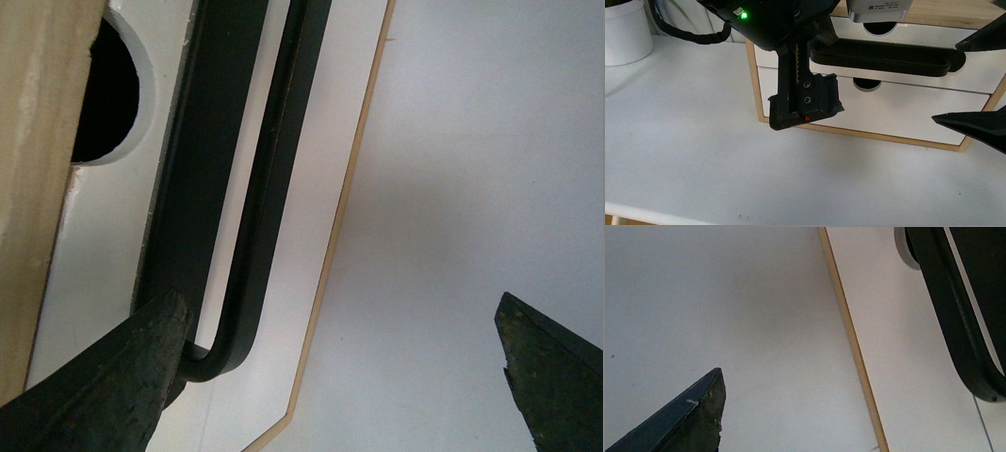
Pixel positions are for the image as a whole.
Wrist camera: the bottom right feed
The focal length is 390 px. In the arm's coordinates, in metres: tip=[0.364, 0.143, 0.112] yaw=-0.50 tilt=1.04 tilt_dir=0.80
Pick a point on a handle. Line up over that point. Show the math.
Handle: pixel (942, 241)
Going straight down, the gripper lands at: (739, 436)
Gap right in the image: about 0.033 m
Gap up in the image: about 0.057 m
Image right, in the arm's axes = (cos(yaw), sin(yaw)) = (cos(-0.50), sin(-0.50)) = (0.878, -0.479)
Image up, in the arm's axes = (-sin(yaw), cos(yaw)) = (0.479, 0.878)
Move = gap right * image right + gap up * image up = 0.033 * (0.878, -0.479) + 0.057 * (0.479, 0.878) = (0.056, 0.034) m
Target = tip + move = (0.364, 0.143) + (0.056, 0.034) = (0.420, 0.177) m
Length of the move = sqrt(0.056^2 + 0.034^2) = 0.066 m
Lined up to begin with (within 0.02 m)? 0.066 >= 0.02, so no
